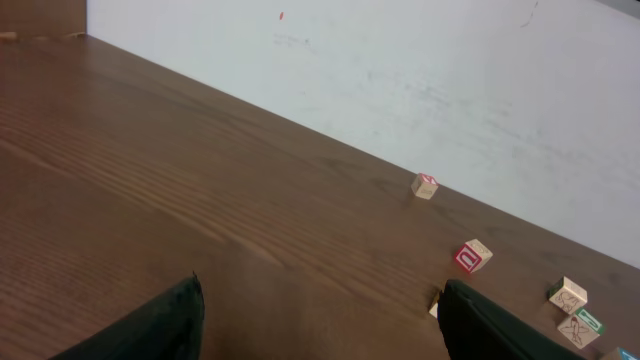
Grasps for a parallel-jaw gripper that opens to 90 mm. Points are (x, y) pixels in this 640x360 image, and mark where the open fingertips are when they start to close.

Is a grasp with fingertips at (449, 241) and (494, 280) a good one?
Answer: Yes

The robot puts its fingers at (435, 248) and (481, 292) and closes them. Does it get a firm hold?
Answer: No

